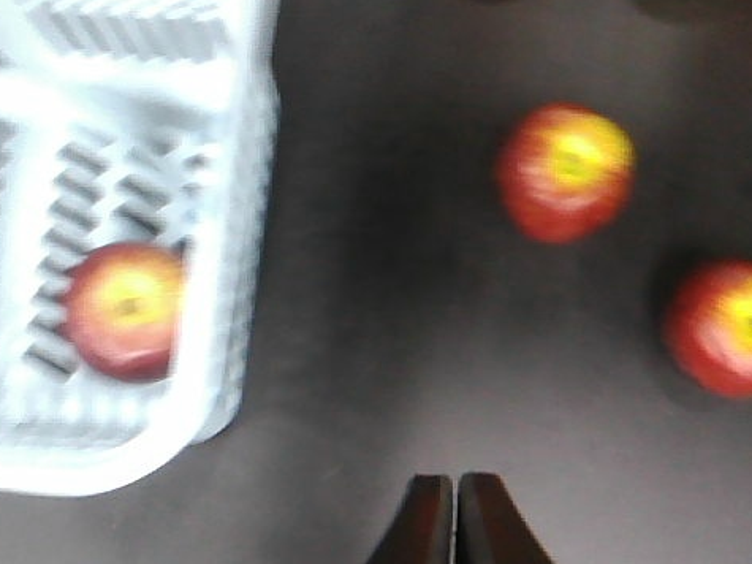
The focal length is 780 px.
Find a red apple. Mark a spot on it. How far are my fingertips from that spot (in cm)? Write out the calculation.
Where the fingertips would meet: pixel (452, 530), depth ≈ 12.0 cm
Red apple: pixel (125, 293), depth ≈ 41.6 cm
Forward = object depth − fingertip depth = 41.6 − 12.0 = 29.6 cm
Right of the fingertips ≈ -17.1 cm
Down from the fingertips ≈ -5.1 cm
Total distance = √(forward² + right² + down²) = √(29.6² + (-17.1)² + (-5.1)²) = 34.6 cm
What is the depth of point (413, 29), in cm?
53.0
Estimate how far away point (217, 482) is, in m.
0.475
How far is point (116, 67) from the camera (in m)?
0.508
